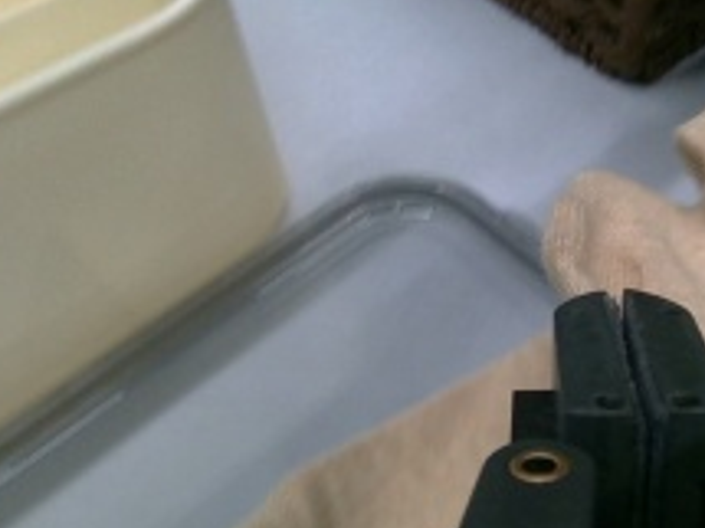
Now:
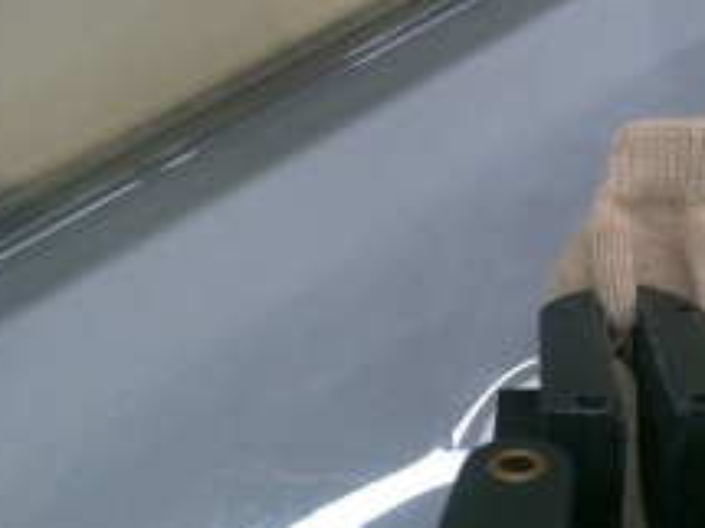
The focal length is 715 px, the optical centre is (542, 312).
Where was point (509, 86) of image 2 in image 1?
[131, 489]
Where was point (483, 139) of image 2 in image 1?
out of view
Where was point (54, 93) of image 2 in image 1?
out of view
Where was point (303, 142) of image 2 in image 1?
out of view
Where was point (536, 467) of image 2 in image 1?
on the gripper
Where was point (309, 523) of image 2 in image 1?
out of view
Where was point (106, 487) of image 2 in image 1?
out of view
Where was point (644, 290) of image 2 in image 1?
on the gripper
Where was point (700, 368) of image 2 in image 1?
on the gripper
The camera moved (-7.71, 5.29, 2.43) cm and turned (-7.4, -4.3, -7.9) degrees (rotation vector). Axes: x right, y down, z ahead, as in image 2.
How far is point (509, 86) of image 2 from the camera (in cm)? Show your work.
In image 1: (131, 489)
Lens distortion: small
Without the rotation = (131, 489) rotated by (7.4, 4.3, 7.9) degrees = (193, 338)
Disparity in x = 193 - 509 = -316 px
Pixels from centre = 193 - 542 = -349 px
Depth = (focal length · move right - pixels from centre · move ahead) / disparity = (715 · (-7.71) - (-349) · 2.43) / (-316) = (-5512.65 - (-848.07)) / (-316) = -4664.58 / (-316) = 14.8 cm
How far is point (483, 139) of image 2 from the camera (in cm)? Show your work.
In image 1: out of view, so can't triangulate
Depth ≈ 14.1 cm
